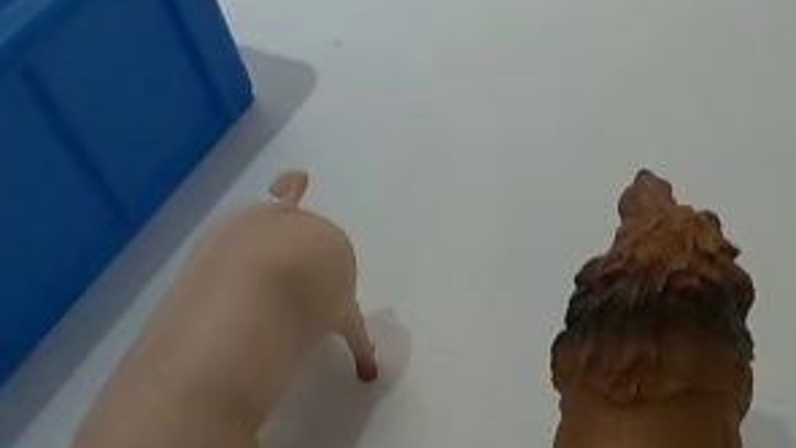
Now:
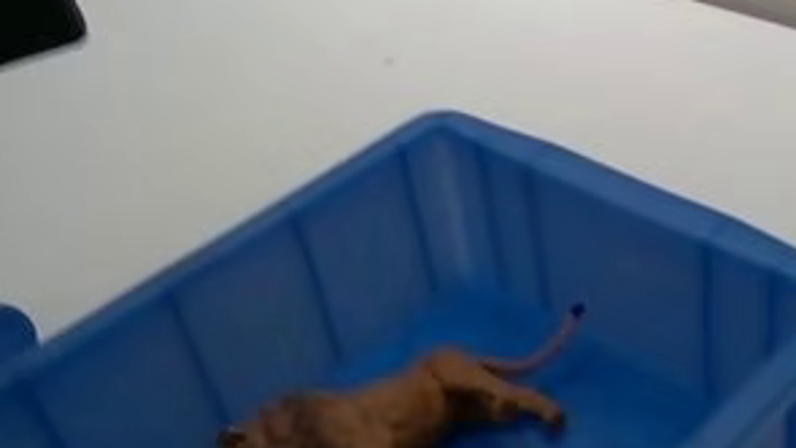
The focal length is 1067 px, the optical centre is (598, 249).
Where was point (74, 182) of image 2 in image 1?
out of view
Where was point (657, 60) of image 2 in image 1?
out of view
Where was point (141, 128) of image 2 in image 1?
out of view
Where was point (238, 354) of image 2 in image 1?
out of view
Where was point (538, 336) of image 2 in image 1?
out of view
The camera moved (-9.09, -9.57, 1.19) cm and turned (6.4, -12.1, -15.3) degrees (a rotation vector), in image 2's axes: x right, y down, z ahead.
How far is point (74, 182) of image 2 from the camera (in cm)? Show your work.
Same point in image 1: out of view, so can't triangulate
Depth ≈ 49.8 cm
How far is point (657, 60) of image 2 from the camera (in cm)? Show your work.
Same point in image 1: out of view, so can't triangulate
Depth ≈ 54.3 cm
